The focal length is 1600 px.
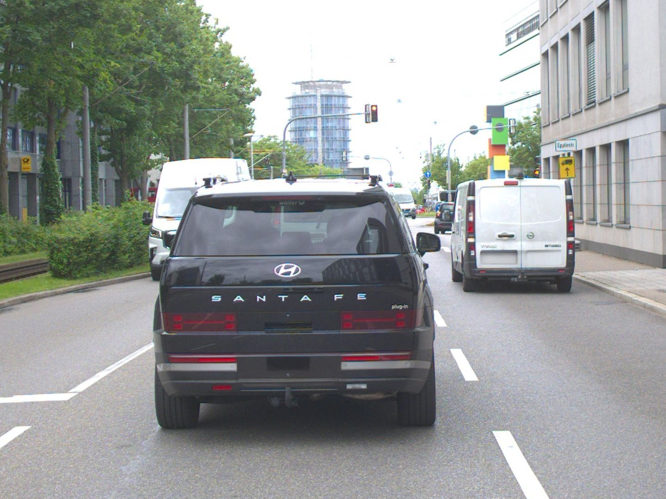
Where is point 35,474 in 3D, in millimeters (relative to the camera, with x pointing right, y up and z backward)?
(-1741, -1305, -9385)

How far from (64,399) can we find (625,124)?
27.8m

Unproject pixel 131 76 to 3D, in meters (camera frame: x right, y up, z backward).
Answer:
(-8.39, 7.19, -66.79)

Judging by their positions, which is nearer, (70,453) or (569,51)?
(70,453)

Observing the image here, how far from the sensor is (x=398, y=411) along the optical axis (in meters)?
10.5

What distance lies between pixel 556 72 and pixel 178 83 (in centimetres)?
2300

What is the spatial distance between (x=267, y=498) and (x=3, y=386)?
258 inches

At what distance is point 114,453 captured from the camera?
10124 mm

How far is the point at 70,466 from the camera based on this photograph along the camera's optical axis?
9590 millimetres

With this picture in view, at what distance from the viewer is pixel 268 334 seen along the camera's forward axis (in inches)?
382

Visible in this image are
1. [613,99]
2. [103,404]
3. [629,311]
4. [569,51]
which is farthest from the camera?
[569,51]

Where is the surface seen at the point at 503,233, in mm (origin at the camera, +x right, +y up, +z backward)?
(2812, 264, -26316)

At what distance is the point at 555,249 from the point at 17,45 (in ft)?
84.9

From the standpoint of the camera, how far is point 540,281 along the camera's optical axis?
85.8 feet

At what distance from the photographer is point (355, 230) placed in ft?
31.9

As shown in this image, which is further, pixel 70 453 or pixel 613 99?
pixel 613 99

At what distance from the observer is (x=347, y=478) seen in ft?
29.7

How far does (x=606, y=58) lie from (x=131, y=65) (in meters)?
28.1

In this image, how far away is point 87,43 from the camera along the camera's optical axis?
49942mm

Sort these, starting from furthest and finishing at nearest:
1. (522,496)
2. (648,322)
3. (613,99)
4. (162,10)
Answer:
(162,10) > (613,99) > (648,322) > (522,496)

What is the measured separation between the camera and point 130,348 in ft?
60.3

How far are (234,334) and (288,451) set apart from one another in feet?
2.70
